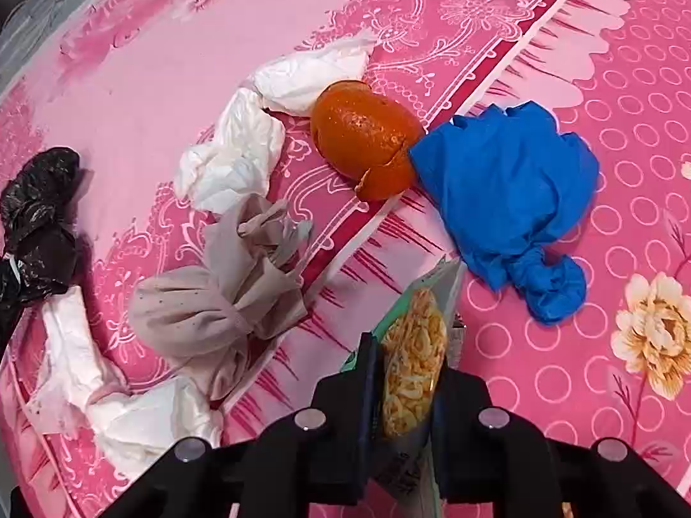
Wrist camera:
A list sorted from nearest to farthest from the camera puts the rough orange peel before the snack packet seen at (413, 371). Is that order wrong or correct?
wrong
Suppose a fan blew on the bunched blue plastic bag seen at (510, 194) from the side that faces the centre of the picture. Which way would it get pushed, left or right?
right
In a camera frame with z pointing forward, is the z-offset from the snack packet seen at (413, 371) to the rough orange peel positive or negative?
positive
